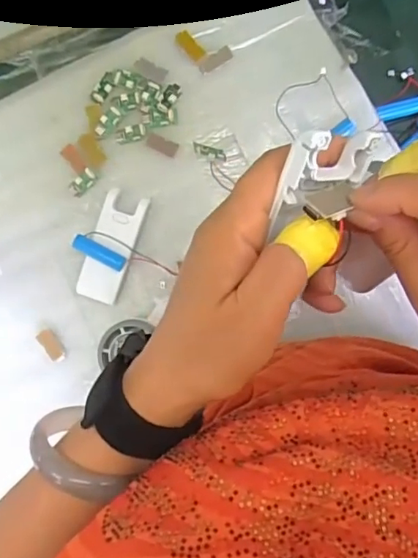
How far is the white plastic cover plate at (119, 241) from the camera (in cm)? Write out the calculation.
Edge pixels: (119, 189), (83, 296)
Actual size ~ 10.5 cm
Apparent size = sqrt((119 - 83)**2 + (296 - 189)**2) = 113 px
Focal length ~ 540 px
Distance from the camera = focal length * actual size / apparent size = 540 * 10.5 / 113 = 50.2 cm
